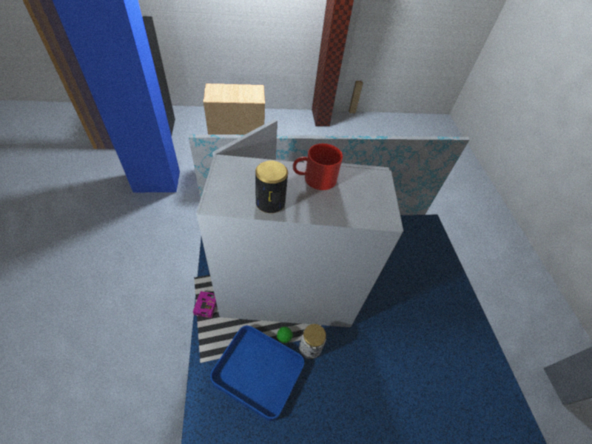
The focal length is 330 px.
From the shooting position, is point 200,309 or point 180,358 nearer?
point 200,309

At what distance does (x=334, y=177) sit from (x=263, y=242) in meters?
0.247

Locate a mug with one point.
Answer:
(320,172)

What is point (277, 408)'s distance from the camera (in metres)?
1.078

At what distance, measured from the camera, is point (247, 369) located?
114.5cm

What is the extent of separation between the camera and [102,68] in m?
1.977

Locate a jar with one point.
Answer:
(312,341)

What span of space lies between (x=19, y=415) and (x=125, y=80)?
1946 mm

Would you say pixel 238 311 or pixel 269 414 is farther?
pixel 238 311

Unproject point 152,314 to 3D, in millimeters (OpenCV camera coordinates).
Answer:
(-920, 597, 2146)

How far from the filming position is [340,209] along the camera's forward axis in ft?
2.766

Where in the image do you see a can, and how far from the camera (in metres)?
[271, 186], 0.738 metres

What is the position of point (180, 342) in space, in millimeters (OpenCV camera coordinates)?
(-706, 743, 2051)

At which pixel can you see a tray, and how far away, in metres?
(257, 372), 1.142 metres

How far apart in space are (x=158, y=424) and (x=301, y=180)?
5.430 feet

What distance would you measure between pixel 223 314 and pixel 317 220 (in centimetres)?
63.5

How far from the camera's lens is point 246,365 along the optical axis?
1.154 m

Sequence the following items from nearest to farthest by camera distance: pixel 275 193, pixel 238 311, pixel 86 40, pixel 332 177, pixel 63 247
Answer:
pixel 275 193 < pixel 332 177 < pixel 238 311 < pixel 86 40 < pixel 63 247

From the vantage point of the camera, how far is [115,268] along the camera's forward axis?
2328mm

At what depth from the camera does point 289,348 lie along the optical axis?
1.160 metres

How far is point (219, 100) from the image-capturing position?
7.754 ft
